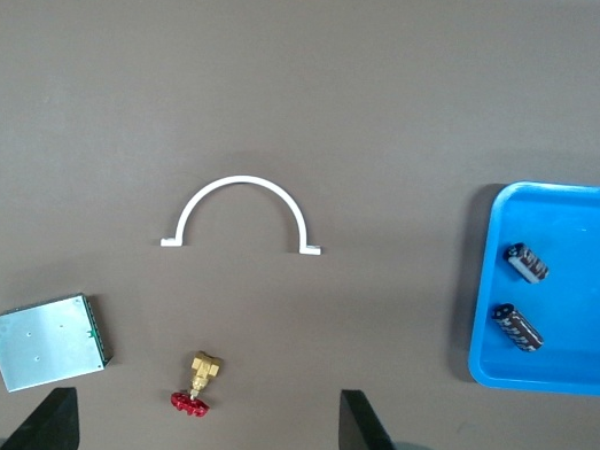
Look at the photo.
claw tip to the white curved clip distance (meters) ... 0.397
